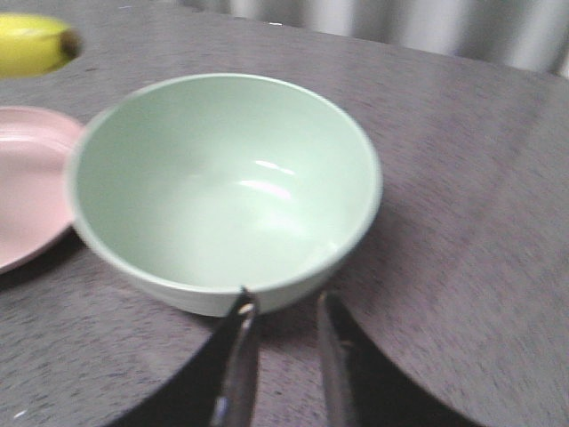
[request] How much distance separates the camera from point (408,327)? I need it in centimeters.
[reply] The camera is 31.7 cm from point (408,327).
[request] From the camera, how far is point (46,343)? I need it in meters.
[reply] The camera is 0.292 m from point (46,343).
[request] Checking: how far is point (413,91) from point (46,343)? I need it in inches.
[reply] I'd say 17.4 in.
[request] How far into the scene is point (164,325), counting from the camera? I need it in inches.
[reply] Approximately 12.0 in.
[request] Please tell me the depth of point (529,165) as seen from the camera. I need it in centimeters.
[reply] It's about 44.2 cm away.
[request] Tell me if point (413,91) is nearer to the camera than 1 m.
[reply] yes
